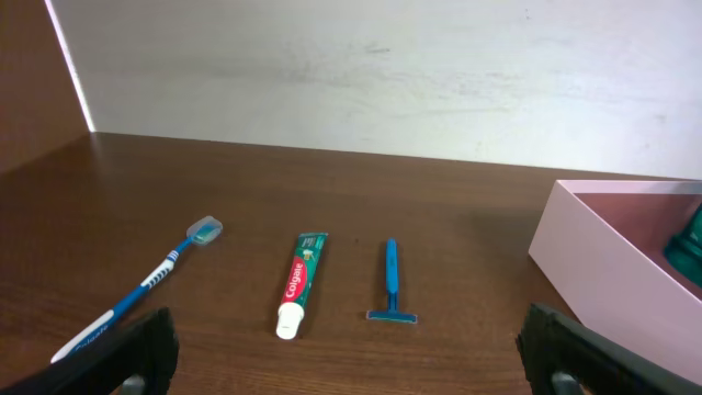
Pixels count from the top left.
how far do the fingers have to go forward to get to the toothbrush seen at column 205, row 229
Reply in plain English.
Roughly 10.4 inches.
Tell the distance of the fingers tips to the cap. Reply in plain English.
8.1 inches away.
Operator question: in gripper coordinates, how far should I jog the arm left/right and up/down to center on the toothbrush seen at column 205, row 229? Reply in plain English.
The sideways and vertical offset from the gripper's axis to the toothbrush seen at column 205, row 229 is 6.3 inches to the left and 5.1 inches down.
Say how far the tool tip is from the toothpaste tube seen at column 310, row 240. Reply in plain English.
The gap is 11.3 inches.
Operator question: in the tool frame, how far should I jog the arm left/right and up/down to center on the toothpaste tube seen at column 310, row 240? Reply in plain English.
It's 1.7 inches to the left and 5.3 inches down in the gripper's frame.
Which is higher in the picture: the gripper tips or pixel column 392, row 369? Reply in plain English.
The gripper tips are higher in the picture.
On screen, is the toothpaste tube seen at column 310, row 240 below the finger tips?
No.
